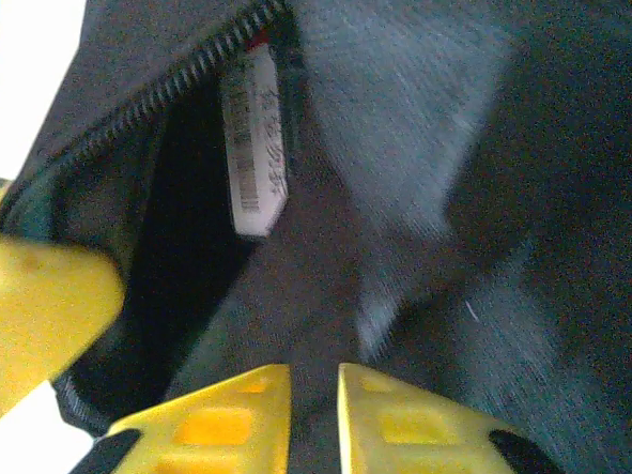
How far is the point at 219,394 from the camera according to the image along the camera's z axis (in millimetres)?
75

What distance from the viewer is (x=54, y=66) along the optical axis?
48.2 centimetres

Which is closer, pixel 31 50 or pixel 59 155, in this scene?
pixel 59 155

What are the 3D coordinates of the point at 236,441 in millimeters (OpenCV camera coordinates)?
(-14, 35, 72)

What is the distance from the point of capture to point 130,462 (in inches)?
2.21

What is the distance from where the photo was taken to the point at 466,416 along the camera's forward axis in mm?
68

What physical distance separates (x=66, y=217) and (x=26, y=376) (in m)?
0.03

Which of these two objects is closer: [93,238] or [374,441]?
[374,441]

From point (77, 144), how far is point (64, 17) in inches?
20.51

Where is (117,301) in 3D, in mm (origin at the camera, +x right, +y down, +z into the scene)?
(-46, 15, 95)

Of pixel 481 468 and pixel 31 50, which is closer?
pixel 481 468

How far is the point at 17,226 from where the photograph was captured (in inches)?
3.30

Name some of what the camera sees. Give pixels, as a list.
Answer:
- label (256, 150)

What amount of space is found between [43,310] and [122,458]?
1.54 inches

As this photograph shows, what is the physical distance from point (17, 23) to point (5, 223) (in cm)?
51.2

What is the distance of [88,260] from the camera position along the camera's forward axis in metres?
0.09

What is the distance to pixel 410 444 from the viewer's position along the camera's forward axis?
0.06 meters

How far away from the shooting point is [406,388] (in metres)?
0.08
